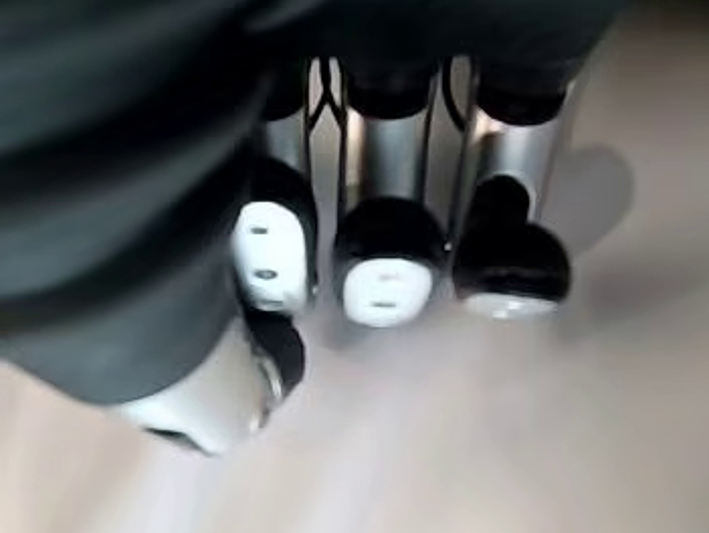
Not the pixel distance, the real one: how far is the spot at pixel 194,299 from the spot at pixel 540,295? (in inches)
They're about 3.1in apart.
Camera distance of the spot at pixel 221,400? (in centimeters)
Somewhere near 11.4cm.
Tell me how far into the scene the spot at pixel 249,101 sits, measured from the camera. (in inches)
Approximately 2.7in.
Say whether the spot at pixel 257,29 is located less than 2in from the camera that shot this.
nope
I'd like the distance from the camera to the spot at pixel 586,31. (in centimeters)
Estimated at 9.3cm.
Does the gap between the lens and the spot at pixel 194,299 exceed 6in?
nope
